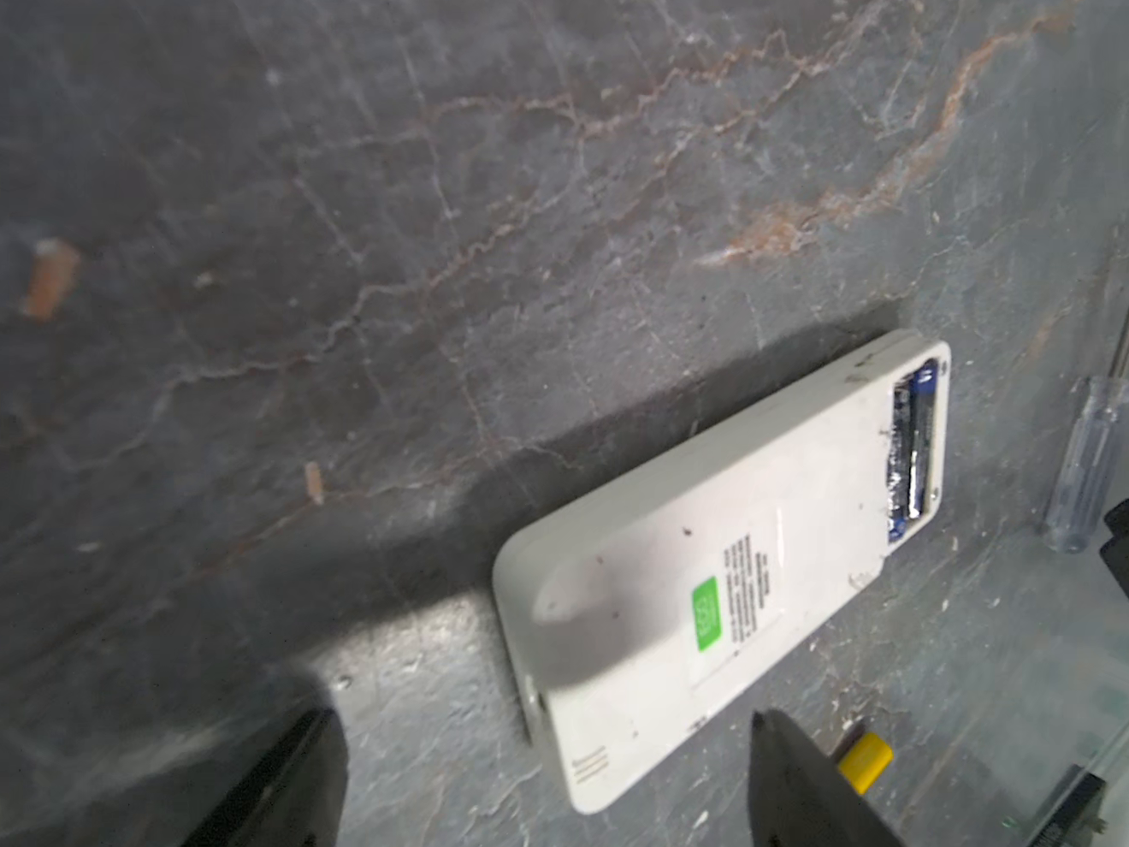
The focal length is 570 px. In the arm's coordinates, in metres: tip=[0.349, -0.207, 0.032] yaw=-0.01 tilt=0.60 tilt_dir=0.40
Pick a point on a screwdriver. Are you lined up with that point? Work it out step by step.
Screwdriver: at (1096, 435)
Where the gripper would land if it went straight down: (475, 676)
Error right in the picture ≈ 0.297 m
Error up in the picture ≈ 0.006 m
Picture right, in the arm's axes = (cos(yaw), sin(yaw)) = (cos(-0.01), sin(-0.01)) = (1.000, -0.010)
Picture up, in the arm's axes = (-sin(yaw), cos(yaw)) = (0.010, 1.000)
Move = error right × picture right + error up × picture up = 0.297 × (1.000, -0.010) + 0.006 × (0.010, 1.000) = (0.297, 0.003) m
Target = tip + move = (0.349, -0.207) + (0.297, 0.003) = (0.646, -0.204) m
Length of the move = √(0.297² + 0.003²) = 0.297 m
Lined up (within 0.02 m)? 0.297 ≥ 0.02, so no
